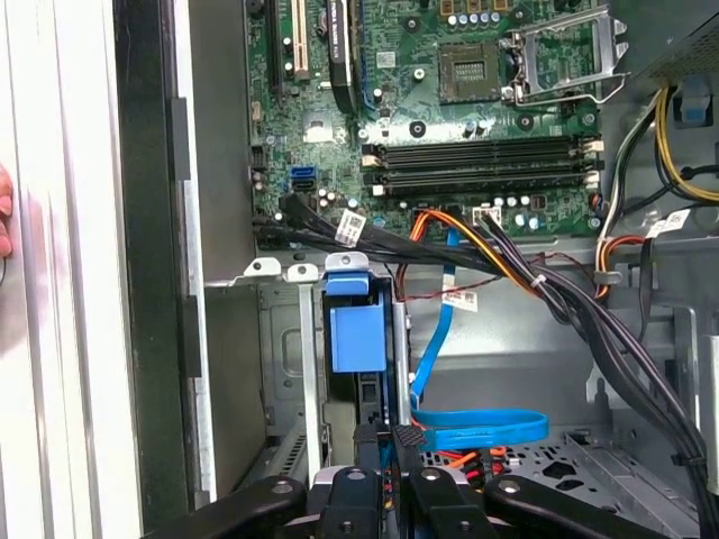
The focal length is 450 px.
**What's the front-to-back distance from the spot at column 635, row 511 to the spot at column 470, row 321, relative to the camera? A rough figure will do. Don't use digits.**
One hundred eight millimetres.

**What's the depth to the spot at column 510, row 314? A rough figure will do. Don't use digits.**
Three hundred thirty-one millimetres.

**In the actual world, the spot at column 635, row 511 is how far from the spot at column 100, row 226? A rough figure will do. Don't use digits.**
Four hundred two millimetres.

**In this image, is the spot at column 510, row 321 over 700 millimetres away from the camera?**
No.

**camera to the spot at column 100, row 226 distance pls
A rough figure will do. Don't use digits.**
Three hundred fifty-two millimetres.

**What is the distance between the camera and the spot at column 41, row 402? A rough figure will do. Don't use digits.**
Three hundred fifty-six millimetres.

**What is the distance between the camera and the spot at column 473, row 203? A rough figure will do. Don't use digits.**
Three hundred seven millimetres.

